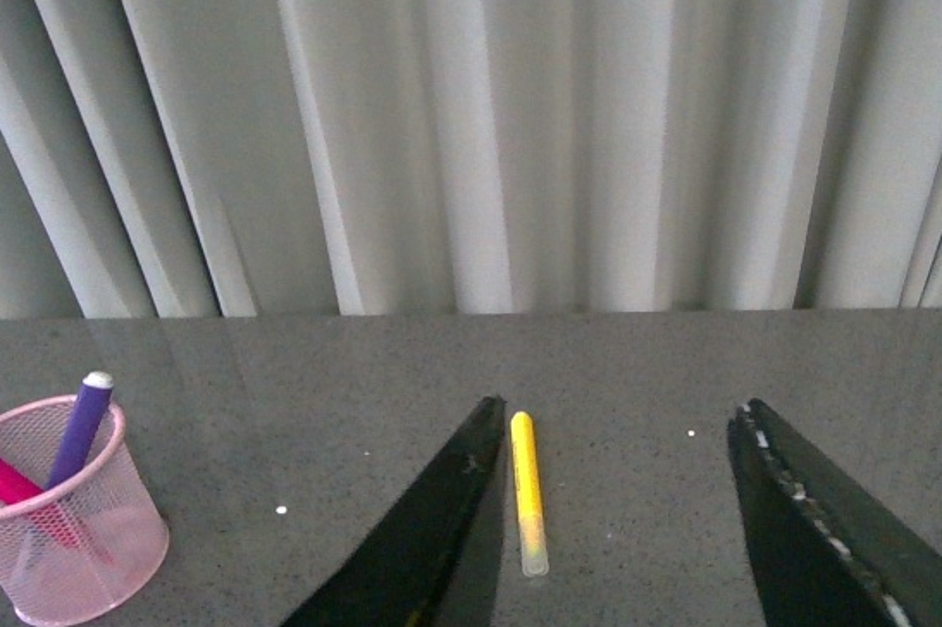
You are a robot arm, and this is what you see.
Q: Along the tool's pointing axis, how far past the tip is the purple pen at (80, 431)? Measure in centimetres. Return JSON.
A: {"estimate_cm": 21.2}
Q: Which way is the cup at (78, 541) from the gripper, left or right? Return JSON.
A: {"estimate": "left"}
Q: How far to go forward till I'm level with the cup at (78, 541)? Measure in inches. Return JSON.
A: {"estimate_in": 6.5}
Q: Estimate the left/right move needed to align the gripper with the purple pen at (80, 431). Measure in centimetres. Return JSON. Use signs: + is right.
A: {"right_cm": -27.9}
